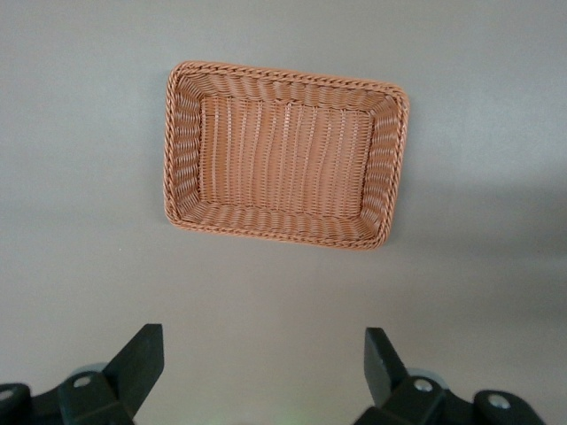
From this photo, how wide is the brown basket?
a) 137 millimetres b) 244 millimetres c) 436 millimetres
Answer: b
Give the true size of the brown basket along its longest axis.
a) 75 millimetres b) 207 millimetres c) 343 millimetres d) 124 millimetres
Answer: c
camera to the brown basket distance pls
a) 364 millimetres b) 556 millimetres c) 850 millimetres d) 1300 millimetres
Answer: b
